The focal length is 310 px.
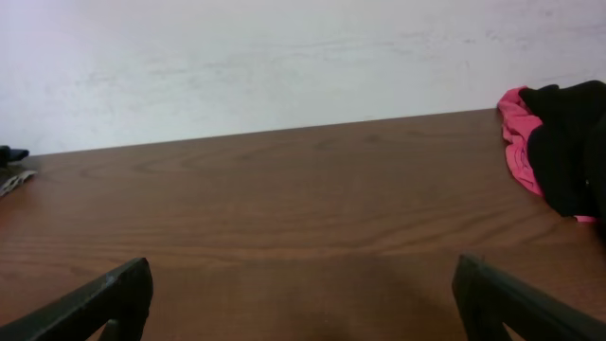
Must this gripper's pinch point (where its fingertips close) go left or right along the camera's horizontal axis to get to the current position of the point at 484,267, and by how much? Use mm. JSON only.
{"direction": "right", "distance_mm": 50}

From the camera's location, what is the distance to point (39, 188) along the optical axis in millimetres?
552

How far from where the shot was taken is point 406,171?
0.430 meters

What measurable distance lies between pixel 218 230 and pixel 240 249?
0.052 meters

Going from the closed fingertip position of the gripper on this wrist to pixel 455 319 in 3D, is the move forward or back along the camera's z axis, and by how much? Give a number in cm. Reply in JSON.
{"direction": "forward", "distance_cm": 15.1}

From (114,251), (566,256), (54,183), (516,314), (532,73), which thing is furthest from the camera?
(54,183)

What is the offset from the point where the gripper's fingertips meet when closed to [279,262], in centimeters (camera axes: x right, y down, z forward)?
(-2.1, 6.4, 22.9)

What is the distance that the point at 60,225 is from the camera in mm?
441

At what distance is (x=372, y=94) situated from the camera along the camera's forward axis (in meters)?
0.541

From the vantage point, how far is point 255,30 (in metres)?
0.501

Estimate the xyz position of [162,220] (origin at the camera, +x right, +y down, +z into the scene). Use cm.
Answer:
(-18.8, 7.0, 41.8)

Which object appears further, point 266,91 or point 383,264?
point 266,91

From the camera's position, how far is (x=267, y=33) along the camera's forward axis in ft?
1.647

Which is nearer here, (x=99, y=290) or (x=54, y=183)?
(x=99, y=290)

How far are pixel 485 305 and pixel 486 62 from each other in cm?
53.1

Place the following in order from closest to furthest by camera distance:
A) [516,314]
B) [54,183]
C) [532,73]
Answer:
[516,314] < [532,73] < [54,183]

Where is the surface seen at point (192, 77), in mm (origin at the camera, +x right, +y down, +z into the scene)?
(-194, -166, 552)

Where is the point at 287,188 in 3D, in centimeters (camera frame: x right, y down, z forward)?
(-1.8, 2.7, 43.9)

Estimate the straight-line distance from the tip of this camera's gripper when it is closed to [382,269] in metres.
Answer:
0.228

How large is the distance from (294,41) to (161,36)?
22.7cm

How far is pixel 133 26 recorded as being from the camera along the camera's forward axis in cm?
51.3

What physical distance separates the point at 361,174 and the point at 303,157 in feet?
0.354

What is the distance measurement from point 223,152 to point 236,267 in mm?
285

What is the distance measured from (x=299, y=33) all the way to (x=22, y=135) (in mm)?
633

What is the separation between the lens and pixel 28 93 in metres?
0.598

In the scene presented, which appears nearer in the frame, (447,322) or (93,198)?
(447,322)

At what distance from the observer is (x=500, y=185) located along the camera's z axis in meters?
0.377
